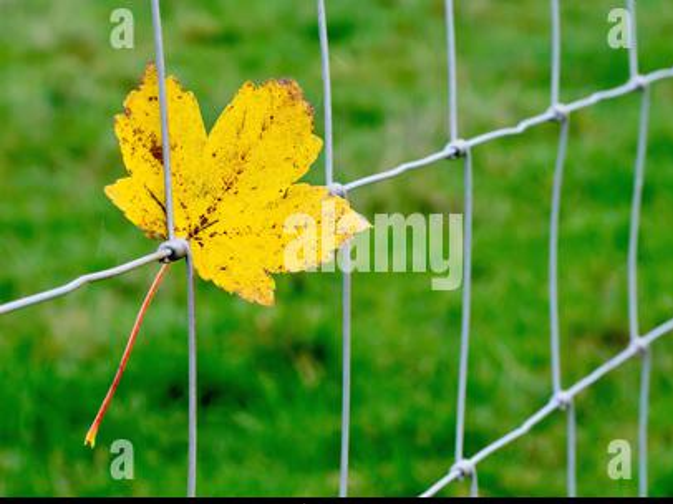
Measured point to point, the leaf stem at column 125, row 357 and the sycamore leaf at column 229, row 181 are 9.3 centimeters apart.
To grasp the sycamore leaf at column 229, row 181, the gripper must open about 10.9 centimeters.
The object referred to as the leaf stem is roughly 8.6 centimeters long.
